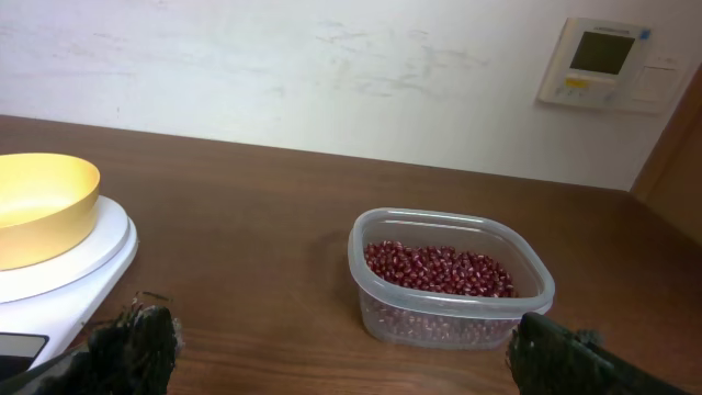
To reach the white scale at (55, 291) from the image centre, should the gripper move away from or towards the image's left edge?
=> Towards.
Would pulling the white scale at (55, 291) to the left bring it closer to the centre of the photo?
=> No.
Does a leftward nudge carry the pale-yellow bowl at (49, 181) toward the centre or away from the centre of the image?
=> Away from the centre.
